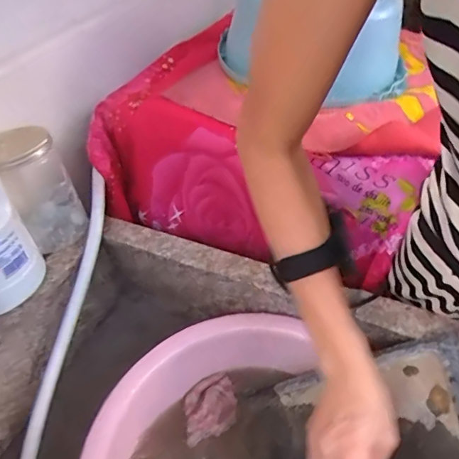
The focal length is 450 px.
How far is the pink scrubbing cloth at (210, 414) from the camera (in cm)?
55.1
